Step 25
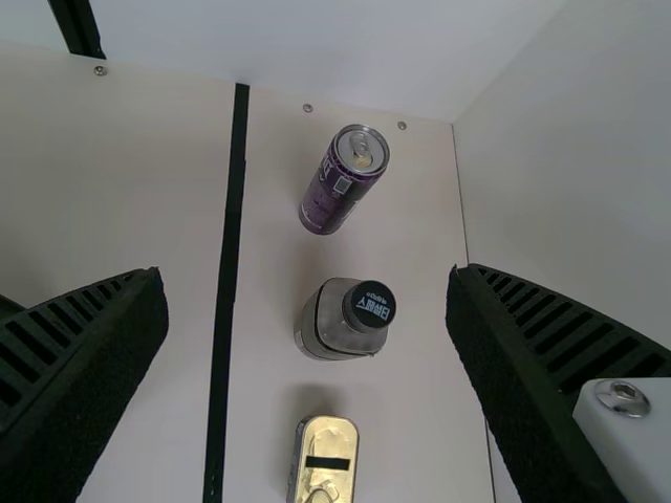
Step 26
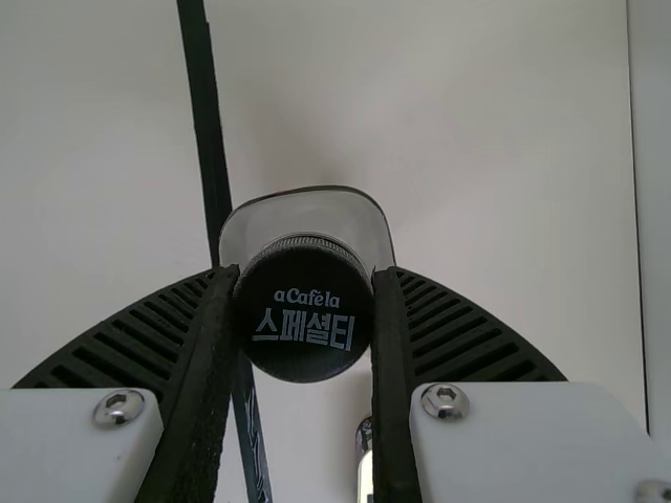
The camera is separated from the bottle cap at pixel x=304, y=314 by 10.4 cm.
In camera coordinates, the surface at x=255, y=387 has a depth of 30.8 cm.
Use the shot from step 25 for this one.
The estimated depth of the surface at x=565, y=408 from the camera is 6.6 cm.
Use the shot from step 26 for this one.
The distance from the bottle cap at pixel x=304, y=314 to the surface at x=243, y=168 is 21.3 cm.
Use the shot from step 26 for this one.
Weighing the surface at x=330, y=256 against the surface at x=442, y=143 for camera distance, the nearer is the surface at x=330, y=256.
